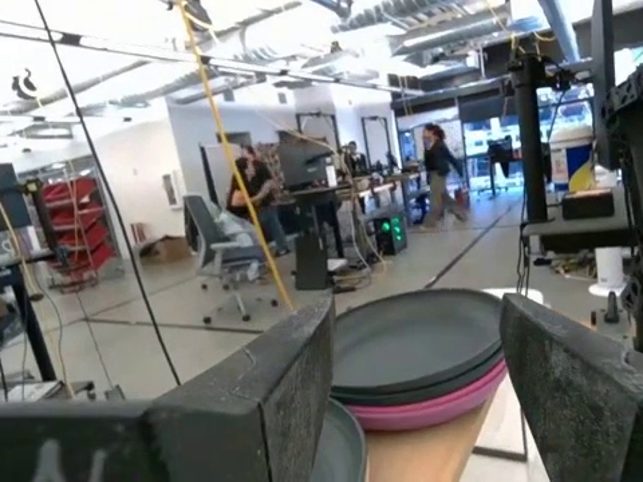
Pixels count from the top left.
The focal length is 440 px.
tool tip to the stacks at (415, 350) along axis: 9.4 inches
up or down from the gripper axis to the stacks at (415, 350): down
